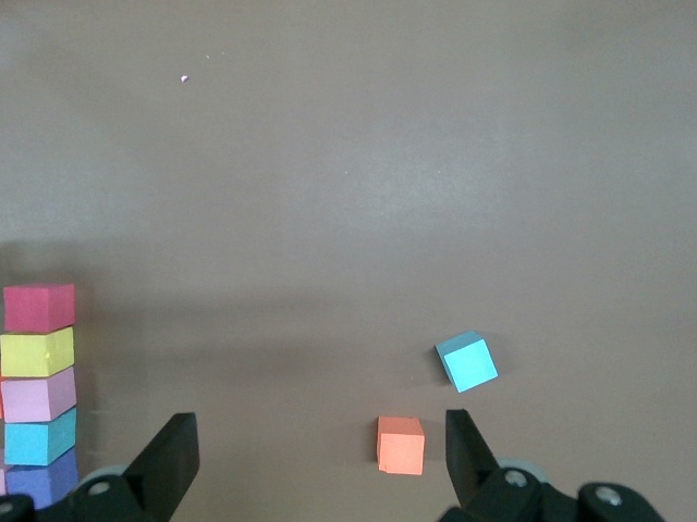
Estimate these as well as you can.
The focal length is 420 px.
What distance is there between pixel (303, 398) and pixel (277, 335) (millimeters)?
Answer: 106
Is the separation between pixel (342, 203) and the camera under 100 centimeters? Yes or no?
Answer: Yes
